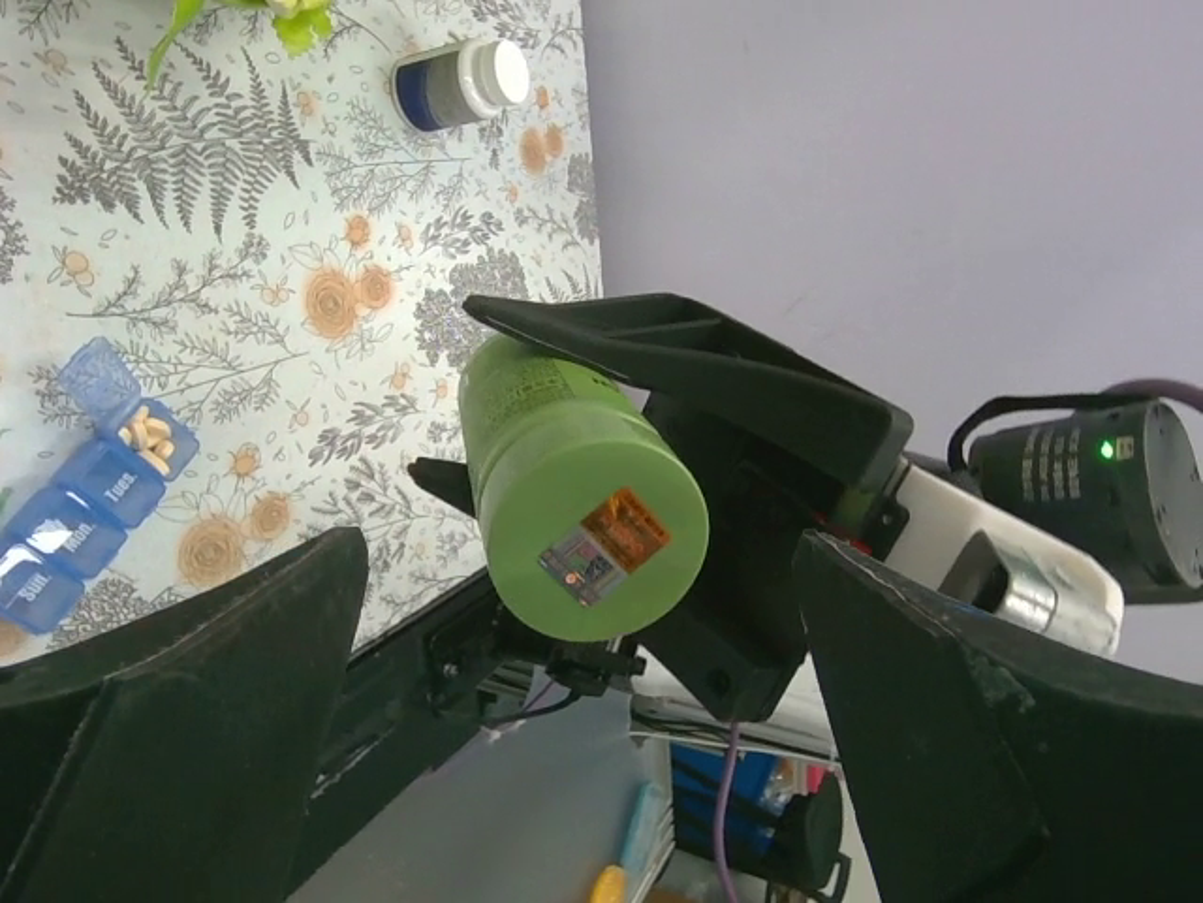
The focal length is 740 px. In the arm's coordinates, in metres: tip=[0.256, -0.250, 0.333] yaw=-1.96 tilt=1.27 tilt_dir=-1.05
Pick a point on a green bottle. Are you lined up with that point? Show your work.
Green bottle: pixel (591, 512)
Going straight down, the gripper lands at: (535, 543)
Error right in the picture ~ 0.007 m
Error up in the picture ~ 0.006 m
Picture right, in the arm's axes = (cos(yaw), sin(yaw)) = (cos(-1.96), sin(-1.96)) = (-0.379, -0.925)
Picture up, in the arm's axes = (-sin(yaw), cos(yaw)) = (0.925, -0.379)
Move = error right * picture right + error up * picture up = 0.007 * (-0.379, -0.925) + 0.006 * (0.925, -0.379) = (0.003, -0.009) m
New position = tip + move = (0.256, -0.250) + (0.003, -0.009) = (0.259, -0.259) m
Length of the move = sqrt(0.003**2 + (-0.009)**2) = 0.009 m
Lined up (within 0.02 m)? 0.009 < 0.02, so yes
